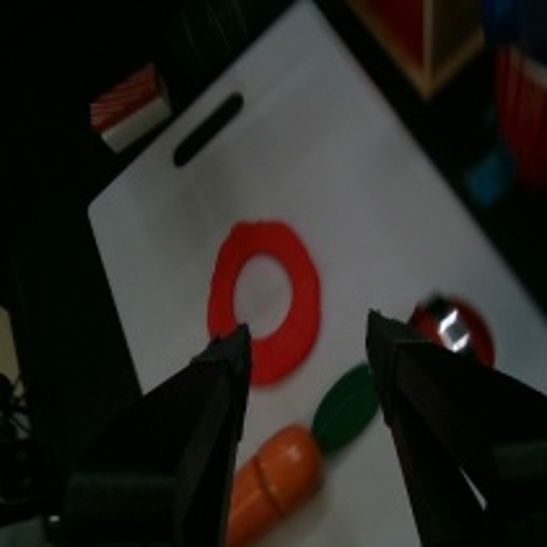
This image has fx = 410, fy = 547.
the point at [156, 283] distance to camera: 37.7 cm
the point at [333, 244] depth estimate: 32.0 cm
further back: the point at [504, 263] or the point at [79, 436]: The point at [79, 436]
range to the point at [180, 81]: 43.6 cm
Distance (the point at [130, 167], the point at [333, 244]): 23.4 cm
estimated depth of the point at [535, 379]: 24.4 cm
